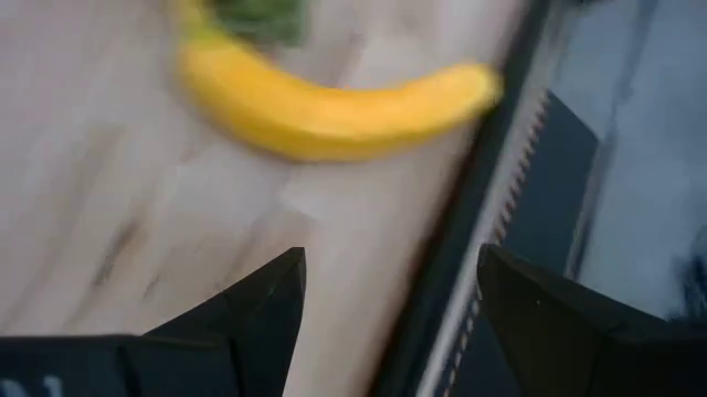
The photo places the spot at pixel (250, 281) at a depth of 79 mm.
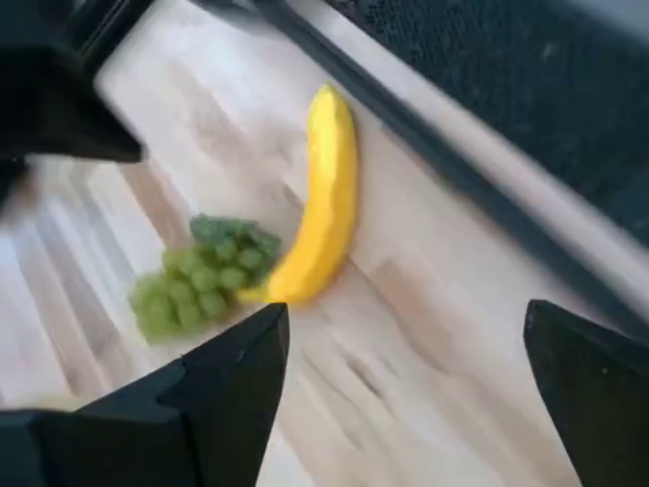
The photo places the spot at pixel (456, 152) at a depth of 325 mm.
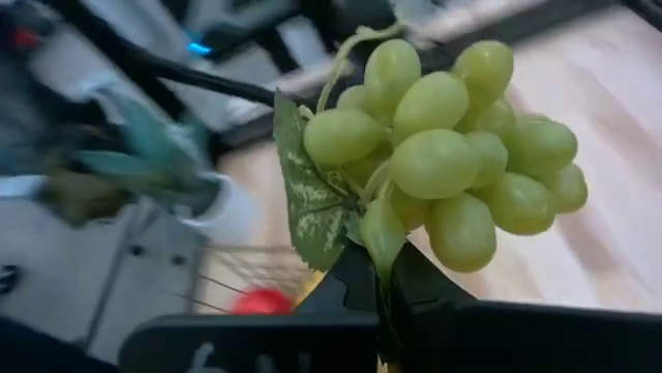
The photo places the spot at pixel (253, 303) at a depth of 376 mm.
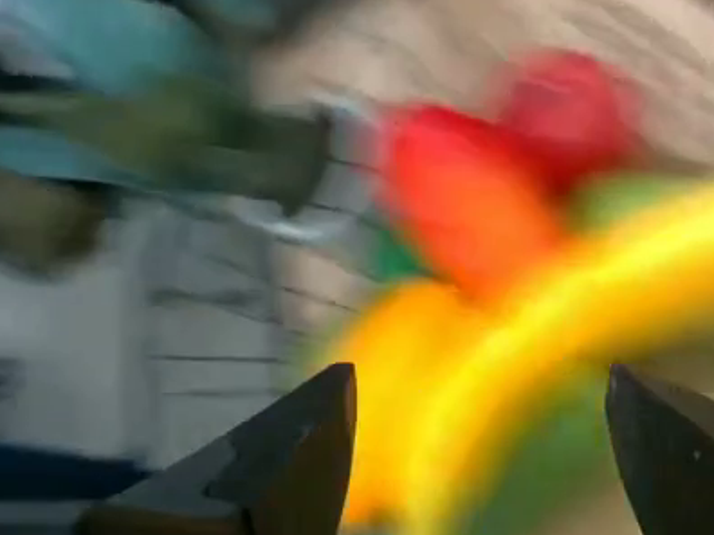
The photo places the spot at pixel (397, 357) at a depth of 238 mm.
